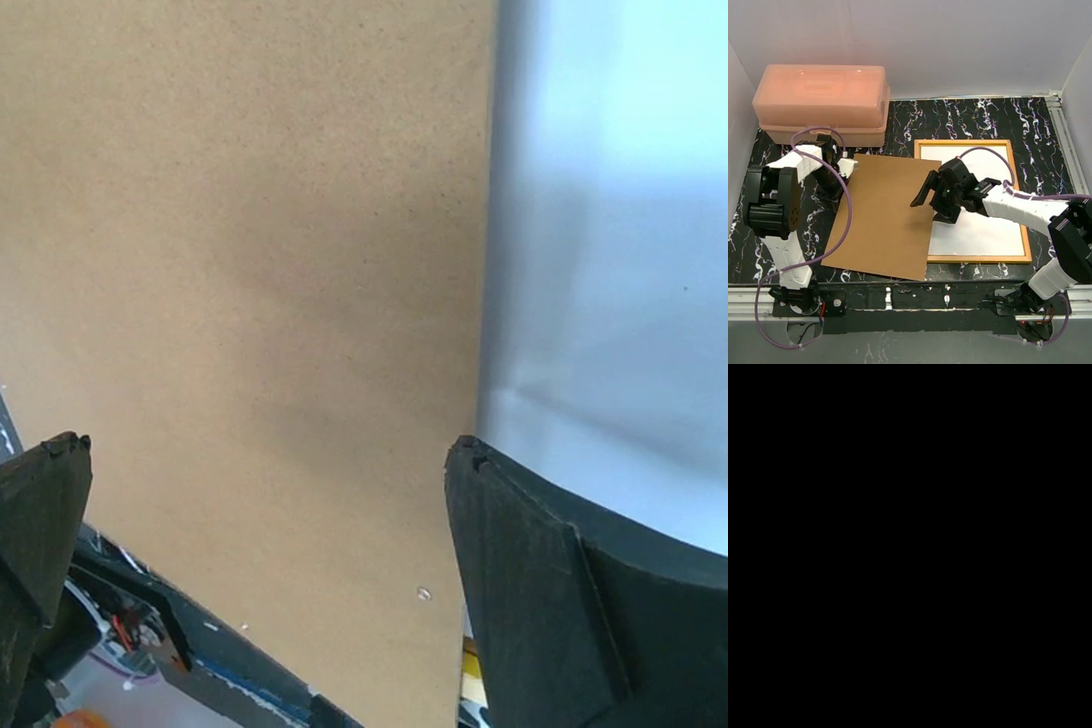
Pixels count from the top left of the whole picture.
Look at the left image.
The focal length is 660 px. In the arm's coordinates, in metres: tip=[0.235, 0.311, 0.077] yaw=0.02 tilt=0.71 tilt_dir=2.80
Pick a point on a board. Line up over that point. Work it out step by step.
Board: pixel (230, 228)
Spot straight below the gripper: (379, 348)
Error right in the picture ≈ -0.054 m
Error up in the picture ≈ 0.021 m
Picture right, in the arm's axes = (cos(yaw), sin(yaw)) = (cos(0.02), sin(0.02)) = (1.000, 0.020)
Picture up, in the arm's axes = (-sin(yaw), cos(yaw)) = (-0.020, 1.000)
Move = error right × picture right + error up × picture up = -0.054 × (1.000, 0.020) + 0.021 × (-0.020, 1.000) = (-0.054, 0.020) m
New position = tip + move = (0.235, 0.311) + (-0.054, 0.020) = (0.181, 0.331) m
Distance to move = √((-0.054)² + 0.020²) = 0.058 m
Lined up to begin with (within 0.02 m)? 0.058 ≥ 0.02, so no
